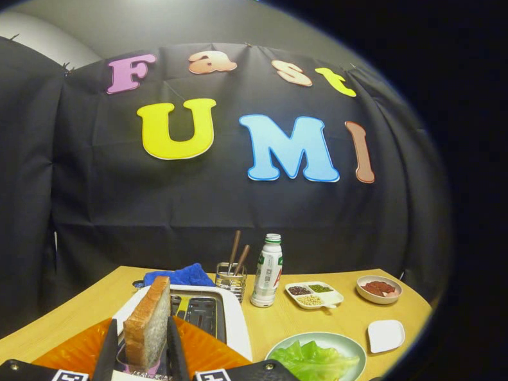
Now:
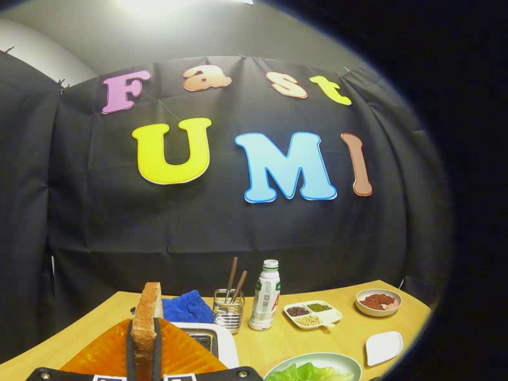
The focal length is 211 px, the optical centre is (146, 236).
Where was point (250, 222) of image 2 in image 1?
[253, 199]
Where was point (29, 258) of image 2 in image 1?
[32, 234]
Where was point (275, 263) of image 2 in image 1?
[277, 237]
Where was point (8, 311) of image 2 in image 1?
[10, 287]
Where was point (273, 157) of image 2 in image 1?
[276, 138]
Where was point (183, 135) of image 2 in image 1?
[188, 114]
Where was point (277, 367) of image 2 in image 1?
[280, 344]
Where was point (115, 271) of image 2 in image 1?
[118, 244]
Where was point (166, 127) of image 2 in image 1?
[170, 106]
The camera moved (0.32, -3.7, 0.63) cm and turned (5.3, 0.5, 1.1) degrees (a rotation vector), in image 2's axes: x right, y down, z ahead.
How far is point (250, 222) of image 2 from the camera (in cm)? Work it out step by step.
Same point in image 1: (253, 199)
Lens distortion: too large to triangulate
Estimated depth ~ 65.8 cm
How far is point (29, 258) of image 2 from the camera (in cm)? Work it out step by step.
Same point in image 1: (32, 234)
Lens distortion: too large to triangulate
Estimated depth ~ 85.1 cm
